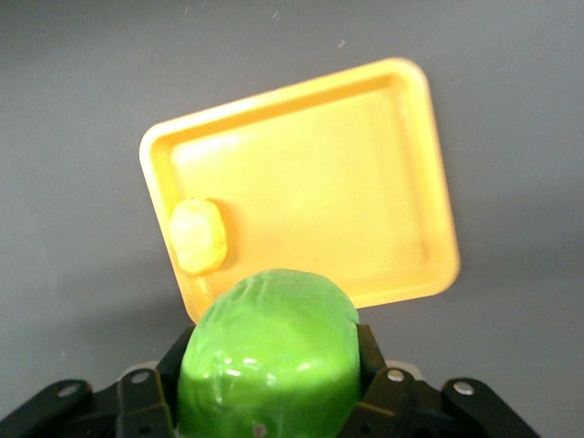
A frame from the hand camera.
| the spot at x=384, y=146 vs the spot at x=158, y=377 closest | spot at x=158, y=377 |
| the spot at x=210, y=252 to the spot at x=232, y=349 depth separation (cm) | 28.7 |
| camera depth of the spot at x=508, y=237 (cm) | 41.0 |
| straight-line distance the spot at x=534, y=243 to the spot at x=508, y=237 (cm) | 3.0 |
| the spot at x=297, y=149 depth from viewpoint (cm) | 41.7 |
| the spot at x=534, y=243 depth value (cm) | 40.8 |
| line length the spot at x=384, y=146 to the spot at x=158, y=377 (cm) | 35.3 |
